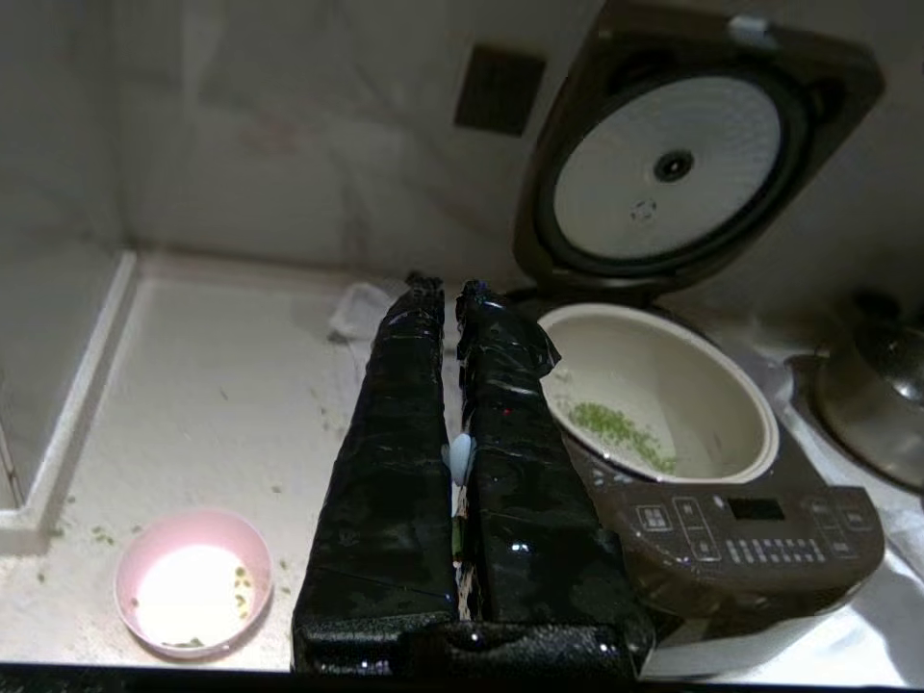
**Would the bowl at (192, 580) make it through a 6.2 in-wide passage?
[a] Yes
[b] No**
a

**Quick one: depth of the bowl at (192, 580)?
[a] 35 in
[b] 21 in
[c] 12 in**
b

